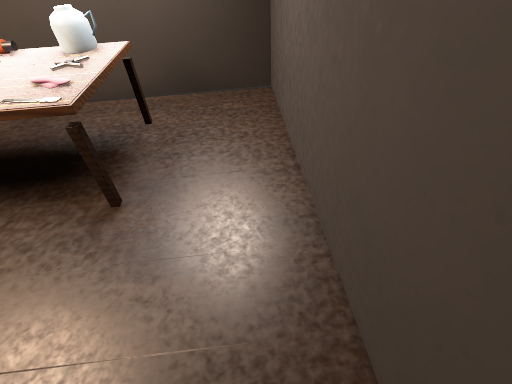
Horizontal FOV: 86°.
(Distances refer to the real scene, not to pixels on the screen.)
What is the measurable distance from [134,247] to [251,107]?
1859 millimetres

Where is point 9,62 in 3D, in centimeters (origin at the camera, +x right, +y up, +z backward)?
(-174.1, 91.5, -192.4)

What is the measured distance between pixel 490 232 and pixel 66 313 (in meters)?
1.643

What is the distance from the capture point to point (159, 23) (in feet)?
8.911

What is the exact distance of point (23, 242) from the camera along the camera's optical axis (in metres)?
1.641

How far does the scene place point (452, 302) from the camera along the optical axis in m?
0.610

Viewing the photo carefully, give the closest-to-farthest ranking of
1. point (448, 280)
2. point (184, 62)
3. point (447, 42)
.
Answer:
point (447, 42) < point (448, 280) < point (184, 62)

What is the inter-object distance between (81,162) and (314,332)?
2.162 m

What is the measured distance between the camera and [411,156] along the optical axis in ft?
2.313

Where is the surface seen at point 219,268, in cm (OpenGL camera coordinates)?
(-19.4, -40.7, -144.9)

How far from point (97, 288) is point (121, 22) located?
101.03 inches

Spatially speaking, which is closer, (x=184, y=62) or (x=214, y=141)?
(x=214, y=141)

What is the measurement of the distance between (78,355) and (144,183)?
1.131 meters

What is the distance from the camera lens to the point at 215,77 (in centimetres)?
311.9

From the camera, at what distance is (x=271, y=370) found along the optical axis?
3.592ft

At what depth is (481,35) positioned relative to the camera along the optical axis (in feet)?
1.561

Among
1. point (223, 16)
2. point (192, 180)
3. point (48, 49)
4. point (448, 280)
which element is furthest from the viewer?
point (223, 16)

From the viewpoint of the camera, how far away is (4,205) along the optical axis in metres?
1.892

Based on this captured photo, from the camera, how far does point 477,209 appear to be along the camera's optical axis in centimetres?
52.0

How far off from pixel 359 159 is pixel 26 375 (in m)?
1.597

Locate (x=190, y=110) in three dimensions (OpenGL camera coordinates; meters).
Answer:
(-0.685, 0.852, -2.847)

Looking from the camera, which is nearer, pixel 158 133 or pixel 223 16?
pixel 158 133

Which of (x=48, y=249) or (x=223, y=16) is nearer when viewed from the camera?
(x=48, y=249)
